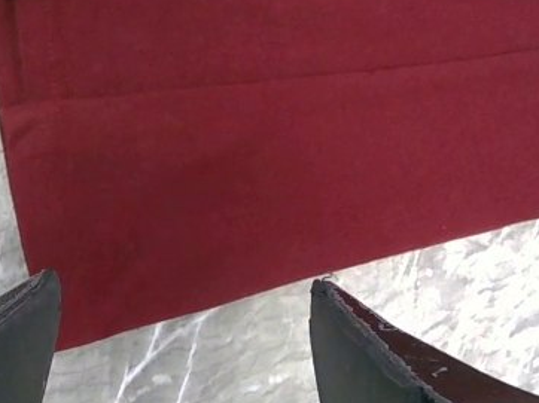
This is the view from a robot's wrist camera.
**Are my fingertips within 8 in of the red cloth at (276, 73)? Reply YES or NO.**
YES

